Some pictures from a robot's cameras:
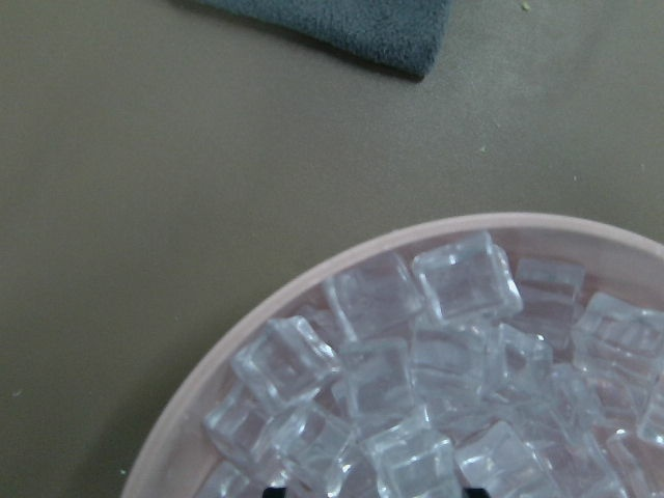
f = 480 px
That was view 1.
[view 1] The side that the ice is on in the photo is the right.
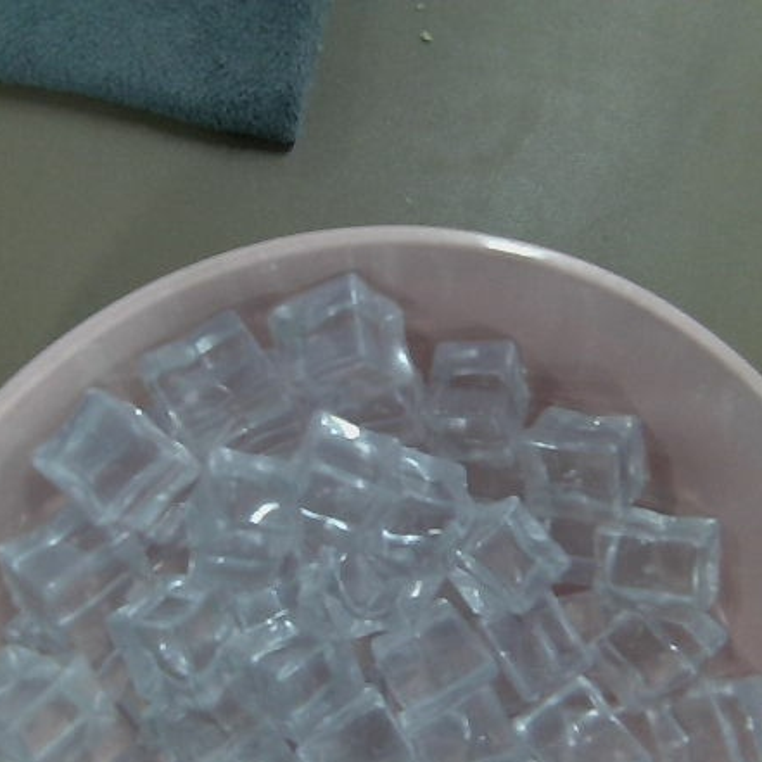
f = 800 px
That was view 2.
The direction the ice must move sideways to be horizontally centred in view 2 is right.
